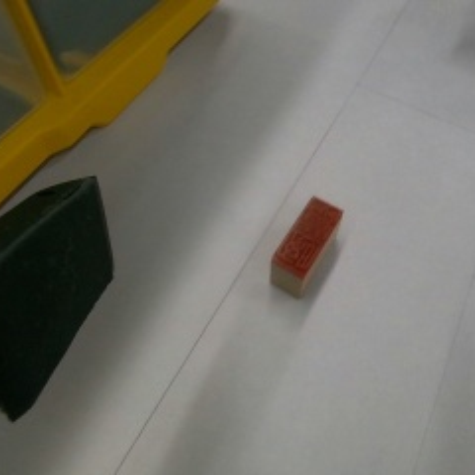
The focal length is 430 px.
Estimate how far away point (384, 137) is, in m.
0.232
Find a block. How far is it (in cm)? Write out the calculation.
Position in the image: (305, 246)
Endpoints: (280, 288), (328, 202)
Size in pixels = sqrt((328 - 280)^2 + (288 - 202)^2) = 98 px
True size ≈ 4.1 cm
Distance = focal length * true size / size in pixels = 430 * 4.1 / 98 = 18.0 cm
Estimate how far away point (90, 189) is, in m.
0.086
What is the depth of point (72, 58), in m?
0.197
